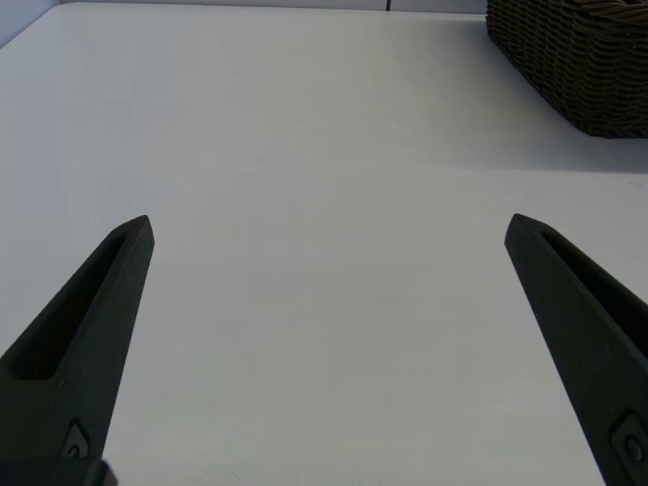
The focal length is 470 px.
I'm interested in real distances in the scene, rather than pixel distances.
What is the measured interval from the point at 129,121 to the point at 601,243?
0.331m

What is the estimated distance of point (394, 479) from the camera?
168mm

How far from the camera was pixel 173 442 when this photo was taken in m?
0.173

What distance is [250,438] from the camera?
0.577 feet

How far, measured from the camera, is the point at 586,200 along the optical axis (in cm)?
30.7

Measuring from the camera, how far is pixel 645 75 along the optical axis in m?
0.318

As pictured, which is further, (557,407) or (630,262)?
(630,262)

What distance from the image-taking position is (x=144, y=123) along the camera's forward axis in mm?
352

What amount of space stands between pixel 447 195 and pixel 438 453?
170 mm

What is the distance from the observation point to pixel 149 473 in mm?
164

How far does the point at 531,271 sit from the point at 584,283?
0.015 meters

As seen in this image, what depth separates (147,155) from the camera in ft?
1.046

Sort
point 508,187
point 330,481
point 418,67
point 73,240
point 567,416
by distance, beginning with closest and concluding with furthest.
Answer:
point 330,481, point 567,416, point 73,240, point 508,187, point 418,67

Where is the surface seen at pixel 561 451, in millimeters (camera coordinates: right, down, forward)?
(90, 79, 180)

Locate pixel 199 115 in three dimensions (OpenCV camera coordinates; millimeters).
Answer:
(-98, -100, 364)

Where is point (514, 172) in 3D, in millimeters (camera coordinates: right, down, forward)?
(130, -48, 327)

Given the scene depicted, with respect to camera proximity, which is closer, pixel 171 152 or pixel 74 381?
pixel 74 381

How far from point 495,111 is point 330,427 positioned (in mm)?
313

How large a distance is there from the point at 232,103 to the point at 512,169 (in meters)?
0.222

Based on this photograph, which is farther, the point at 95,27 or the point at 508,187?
the point at 95,27

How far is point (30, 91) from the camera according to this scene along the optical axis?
15.06 inches

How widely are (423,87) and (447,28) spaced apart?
7.01 inches

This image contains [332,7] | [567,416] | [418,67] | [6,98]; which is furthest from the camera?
[332,7]
